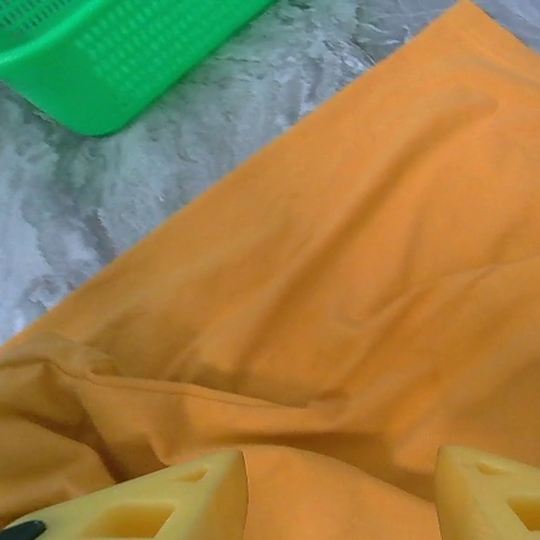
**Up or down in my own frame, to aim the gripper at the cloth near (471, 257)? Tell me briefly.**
The gripper should go down.

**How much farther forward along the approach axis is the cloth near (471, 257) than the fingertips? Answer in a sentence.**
Moving straight along its axis, the tool tip reaches the level of the cloth near (471, 257) after 17.7 centimetres.

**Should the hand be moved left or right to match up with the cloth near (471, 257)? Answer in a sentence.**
To bring the tool in line with the cloth near (471, 257), nudge it right.

